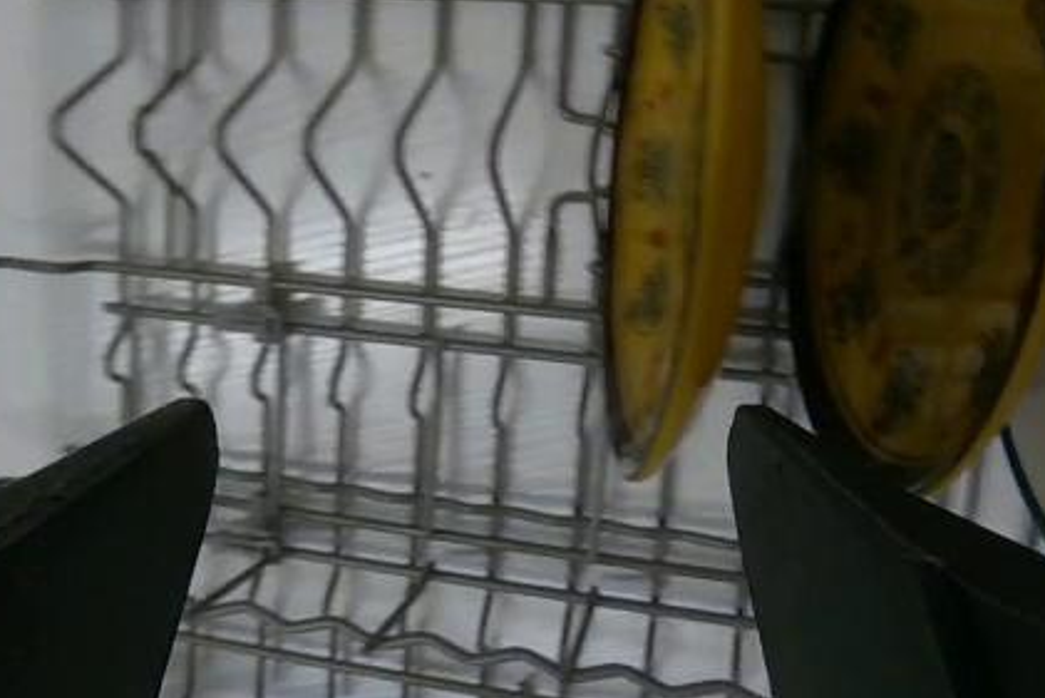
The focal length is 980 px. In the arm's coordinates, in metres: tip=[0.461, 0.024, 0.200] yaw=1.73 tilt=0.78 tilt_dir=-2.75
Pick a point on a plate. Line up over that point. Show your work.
Plate: at (708, 182)
Where the gripper would land: (607, 301)
Offset right in the picture ≈ 0.033 m
Offset up in the picture ≈ 0.037 m
Picture right, in the arm's axes = (cos(yaw), sin(yaw)) = (cos(1.73), sin(1.73)) = (-0.159, 0.987)
Picture up, in the arm's axes = (-sin(yaw), cos(yaw)) = (-0.987, -0.159)
Move = offset right × picture right + offset up × picture up = 0.033 × (-0.159, 0.987) + 0.037 × (-0.987, -0.159) = (-0.042, 0.027) m
New position = tip + move = (0.461, 0.024) + (-0.042, 0.027) = (0.419, 0.051) m
Distance to move = √((-0.042)² + 0.027²) = 0.050 m
Lined up to begin with (within 0.02 m)? 0.050 ≥ 0.02, so no
